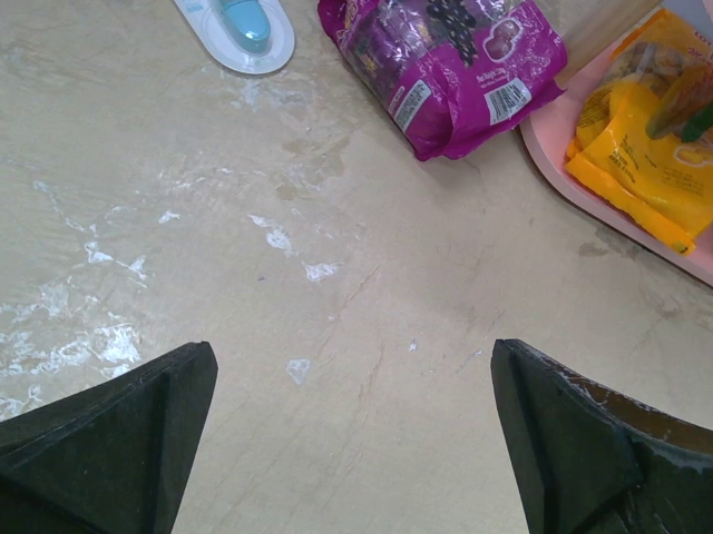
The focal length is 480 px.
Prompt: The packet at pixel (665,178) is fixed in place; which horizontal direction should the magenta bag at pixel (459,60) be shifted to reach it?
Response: Right

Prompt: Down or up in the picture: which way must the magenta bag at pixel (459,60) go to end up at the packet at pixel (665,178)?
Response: Down

